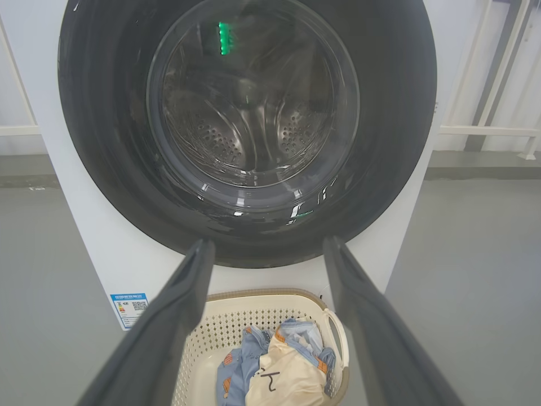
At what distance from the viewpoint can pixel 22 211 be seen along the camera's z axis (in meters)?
0.99

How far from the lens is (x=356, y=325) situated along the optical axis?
7.6cm

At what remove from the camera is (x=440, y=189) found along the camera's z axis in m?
1.19

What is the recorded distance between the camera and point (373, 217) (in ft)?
1.44

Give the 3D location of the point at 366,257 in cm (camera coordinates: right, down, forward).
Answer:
(18.5, 10.7, 54.0)

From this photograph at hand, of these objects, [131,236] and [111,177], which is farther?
[131,236]

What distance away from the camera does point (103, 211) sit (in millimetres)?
430

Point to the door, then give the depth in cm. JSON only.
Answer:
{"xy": [394, 141], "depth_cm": 38.4}

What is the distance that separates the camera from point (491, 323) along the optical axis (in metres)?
0.61

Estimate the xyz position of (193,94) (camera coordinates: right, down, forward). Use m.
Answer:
(-0.109, -0.153, 0.393)

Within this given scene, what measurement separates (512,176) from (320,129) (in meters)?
1.36

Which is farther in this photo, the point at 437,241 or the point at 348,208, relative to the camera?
the point at 437,241

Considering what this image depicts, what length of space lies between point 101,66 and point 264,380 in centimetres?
48.3

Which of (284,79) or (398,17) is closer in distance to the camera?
(398,17)

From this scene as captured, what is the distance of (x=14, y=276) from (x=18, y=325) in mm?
188

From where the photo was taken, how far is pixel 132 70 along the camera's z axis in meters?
0.33

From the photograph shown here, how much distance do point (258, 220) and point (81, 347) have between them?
451 millimetres

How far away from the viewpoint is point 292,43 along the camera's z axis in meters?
0.36
